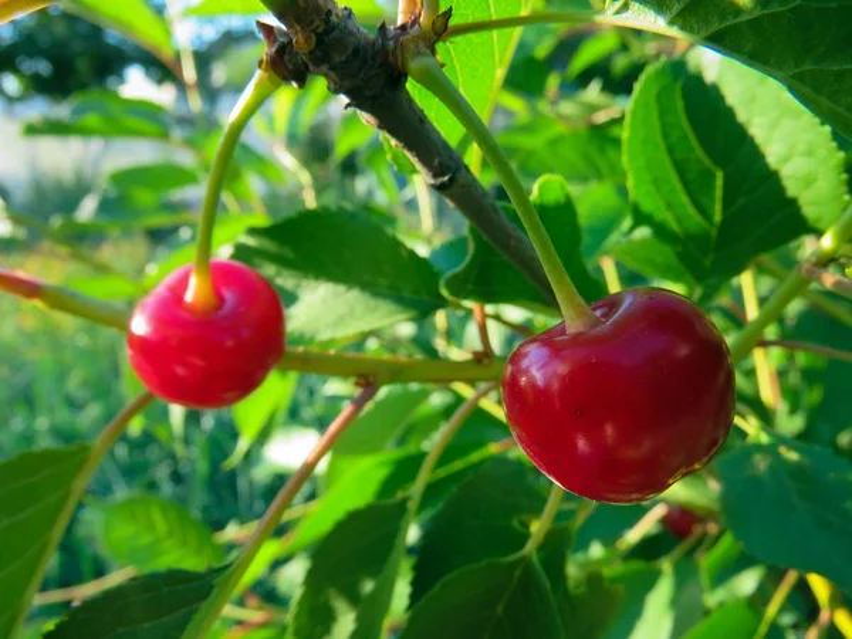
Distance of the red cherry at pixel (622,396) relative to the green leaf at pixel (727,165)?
1.9 inches.

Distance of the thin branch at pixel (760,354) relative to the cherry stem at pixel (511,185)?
3.8 inches.

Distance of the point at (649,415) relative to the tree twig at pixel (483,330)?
1.7 inches.

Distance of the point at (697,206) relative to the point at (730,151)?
0.3 inches.

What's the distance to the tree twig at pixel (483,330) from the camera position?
5.8 inches.

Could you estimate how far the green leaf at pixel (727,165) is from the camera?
5.7 inches.

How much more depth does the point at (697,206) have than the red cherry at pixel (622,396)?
1.5 inches.

